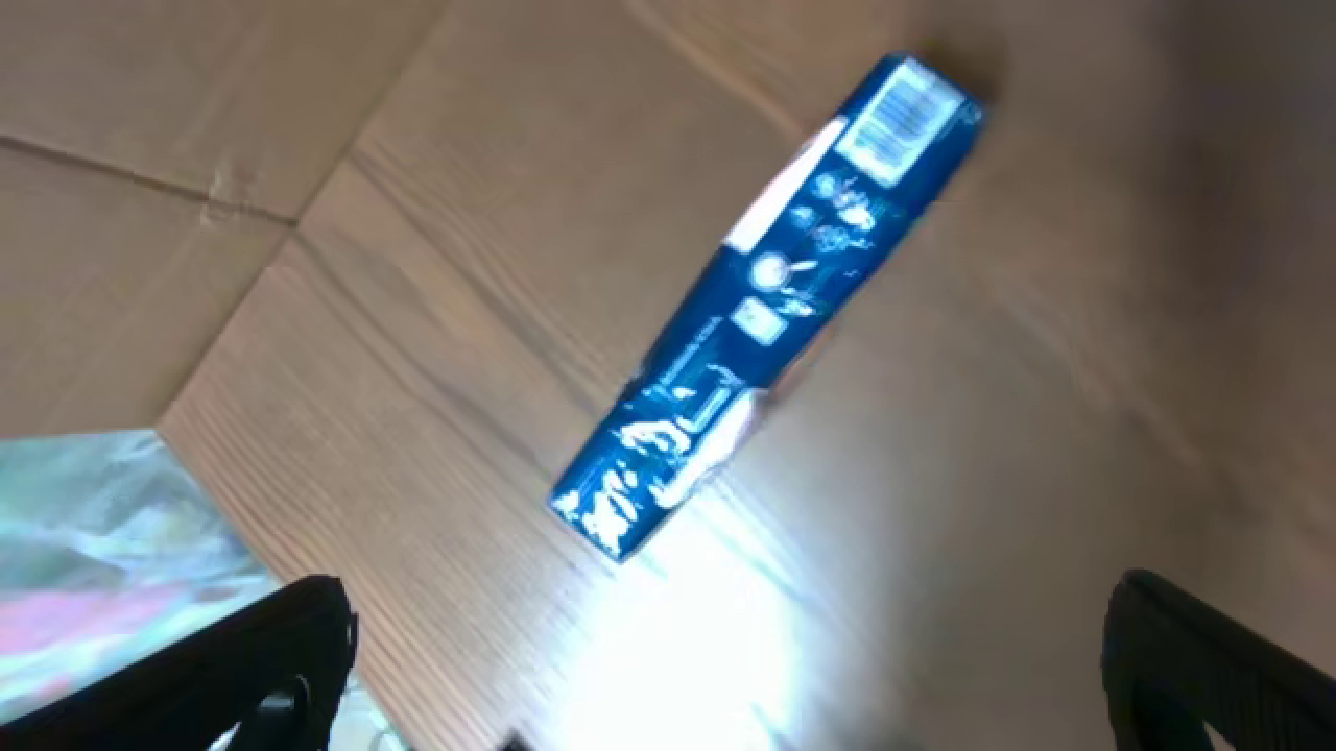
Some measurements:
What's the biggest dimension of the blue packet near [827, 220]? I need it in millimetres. 261 millimetres
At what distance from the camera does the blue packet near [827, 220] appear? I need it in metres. 0.304 metres
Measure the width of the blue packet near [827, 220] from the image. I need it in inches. 2.3 inches
